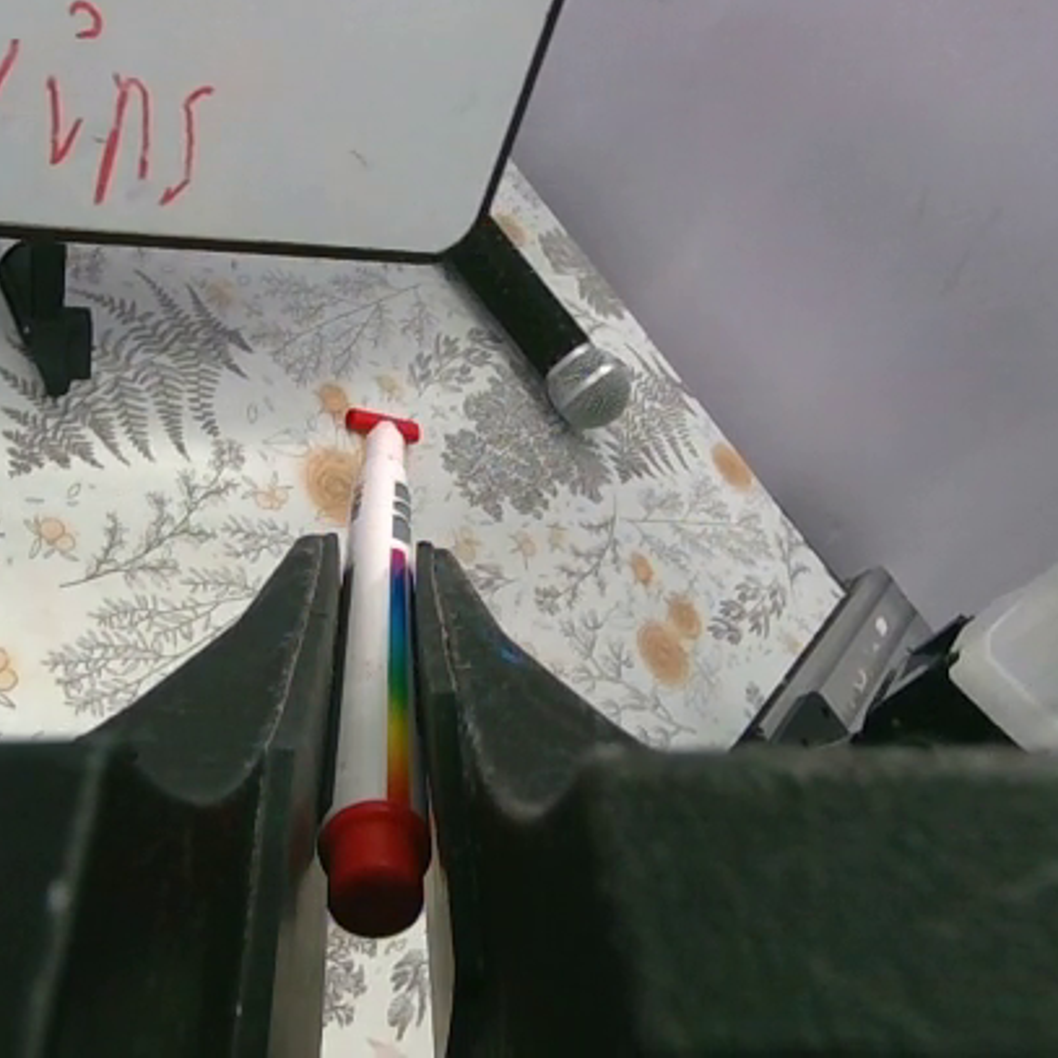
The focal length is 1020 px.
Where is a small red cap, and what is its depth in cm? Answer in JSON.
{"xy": [375, 843], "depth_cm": 8.9}
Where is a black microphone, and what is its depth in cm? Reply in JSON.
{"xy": [591, 383], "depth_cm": 62.5}
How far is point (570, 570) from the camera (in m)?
0.580
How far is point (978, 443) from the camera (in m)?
0.721
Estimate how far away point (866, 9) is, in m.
0.687
